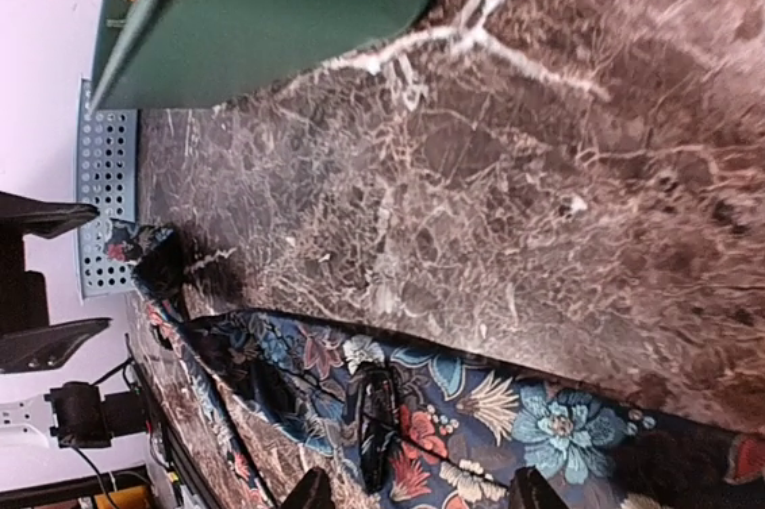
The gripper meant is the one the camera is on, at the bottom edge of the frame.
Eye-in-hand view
Q1. The floral cloth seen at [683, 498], relative to the gripper: left side or right side?
A1. right

Q2. Camera-to-floral cloth range? [mm] A rough figure will do.
A2. 82

